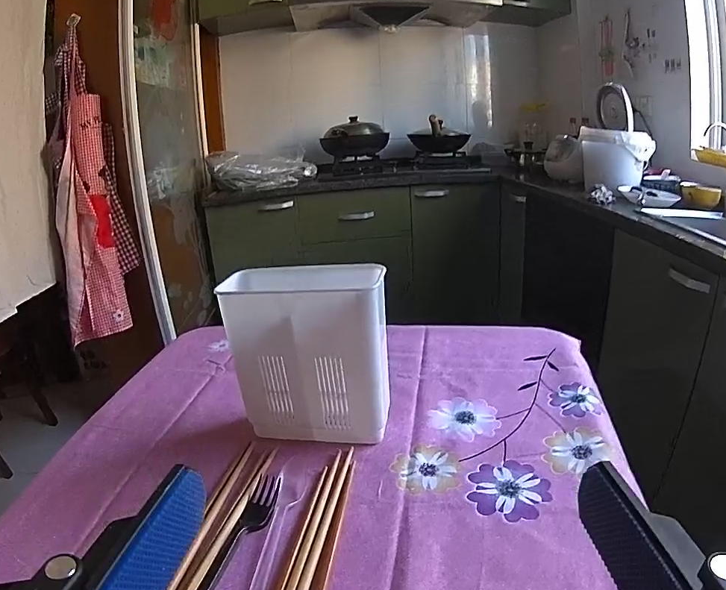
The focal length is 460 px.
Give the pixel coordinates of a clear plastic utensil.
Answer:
(262,569)

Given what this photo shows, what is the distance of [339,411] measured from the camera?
1.329 feet

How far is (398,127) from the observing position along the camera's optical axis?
230.8 cm

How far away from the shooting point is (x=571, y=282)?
1356 millimetres

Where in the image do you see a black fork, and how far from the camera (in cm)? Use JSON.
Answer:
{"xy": [233, 538], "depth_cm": 31.2}

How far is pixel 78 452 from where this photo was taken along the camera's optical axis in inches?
16.66

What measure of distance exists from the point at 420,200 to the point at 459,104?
31.10 inches

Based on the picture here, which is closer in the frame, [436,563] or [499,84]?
[436,563]

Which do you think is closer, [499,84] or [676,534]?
[676,534]

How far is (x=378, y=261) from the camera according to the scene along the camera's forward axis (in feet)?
6.559

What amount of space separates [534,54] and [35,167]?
243.8cm

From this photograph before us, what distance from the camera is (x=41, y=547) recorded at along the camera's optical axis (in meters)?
0.288

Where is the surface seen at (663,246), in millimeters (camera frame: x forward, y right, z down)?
(860, 661, -125)

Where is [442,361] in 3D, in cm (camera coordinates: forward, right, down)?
(55.4, 9.8, 8.1)

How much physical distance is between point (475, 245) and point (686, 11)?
4.546ft

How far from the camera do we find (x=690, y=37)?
45.49 inches

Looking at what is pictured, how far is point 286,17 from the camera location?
192.6 cm

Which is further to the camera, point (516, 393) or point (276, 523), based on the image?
point (516, 393)

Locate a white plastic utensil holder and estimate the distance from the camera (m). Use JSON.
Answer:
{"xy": [306, 353], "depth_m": 0.386}

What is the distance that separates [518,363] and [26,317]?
7.418 feet
